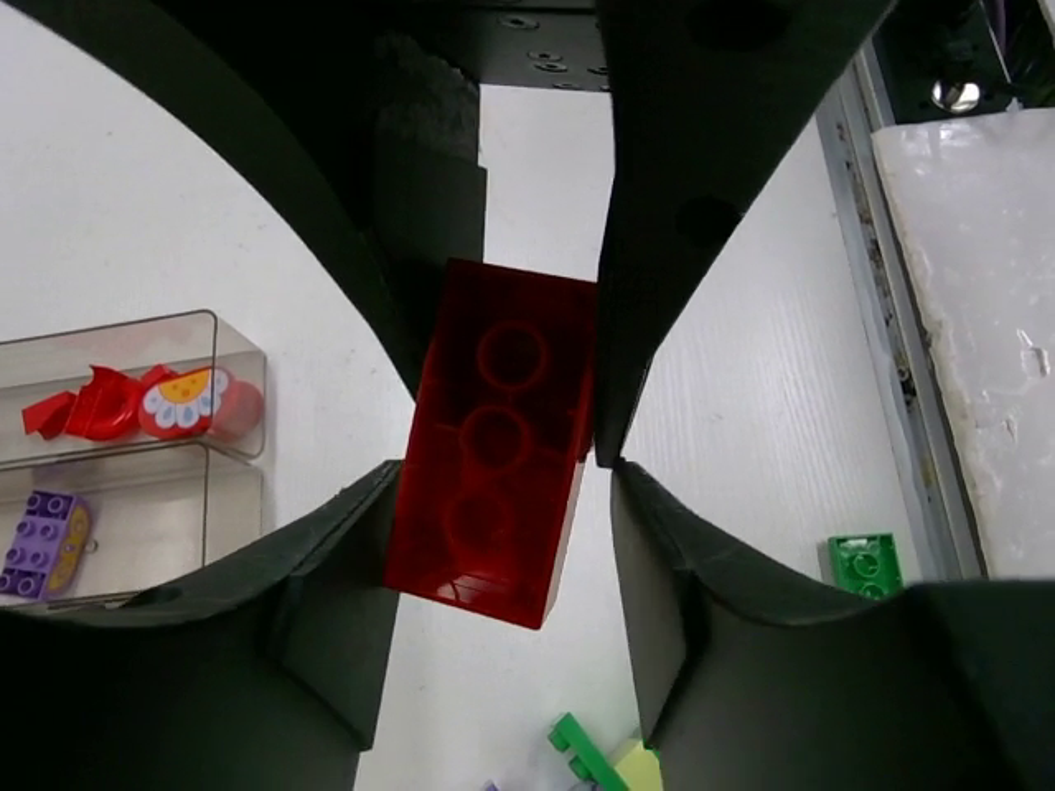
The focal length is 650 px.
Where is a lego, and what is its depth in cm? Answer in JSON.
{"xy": [42, 561], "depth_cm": 37.5}
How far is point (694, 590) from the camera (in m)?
0.077
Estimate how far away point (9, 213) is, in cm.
48.9
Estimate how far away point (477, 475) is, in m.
0.122
